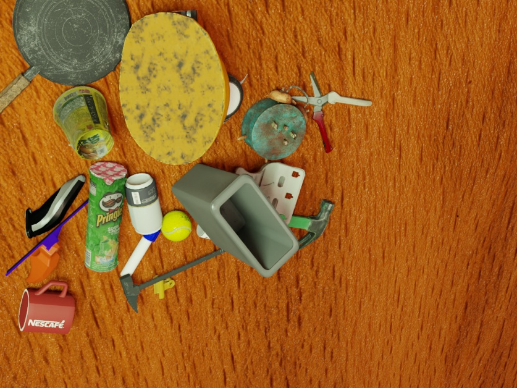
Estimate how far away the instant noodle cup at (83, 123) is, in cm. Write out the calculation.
Opposite edges: (85, 86), (85, 159)
Physical span parallel to the image plane ~ 12.8 cm
Apparent span = 159 - 86 = 73 px
Focal length ~ 570 px
Depth = focal length * physical span / apparent span = 570 * 12.8 / 73 = 99.9 cm
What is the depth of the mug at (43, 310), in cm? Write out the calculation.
Opposite edges: (19, 307), (75, 307)
Physical span parallel to the image plane ~ 11.7 cm
Apparent span = 75 - 19 = 56 px
Depth = focal length * physical span / apparent span = 570 * 11.7 / 56 = 119.1 cm
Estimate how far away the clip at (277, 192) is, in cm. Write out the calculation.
Opposite edges: (237, 168), (290, 221)
Physical span parallel to the image plane ~ 16.3 cm
Apparent span = sqrt((290 - 237)**2 + (221 - 168)**2) = 75 px
Depth = focal length * physical span / apparent span = 570 * 16.3 / 75 = 123.9 cm
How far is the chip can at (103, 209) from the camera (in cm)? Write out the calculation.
Opposite edges: (107, 161), (102, 272)
Physical span parallel to the image plane ~ 22.2 cm
Apparent span = sqrt((107 - 102)**2 + (272 - 161)**2) = 111 px
Depth = focal length * physical span / apparent span = 570 * 22.2 / 111 = 114.0 cm
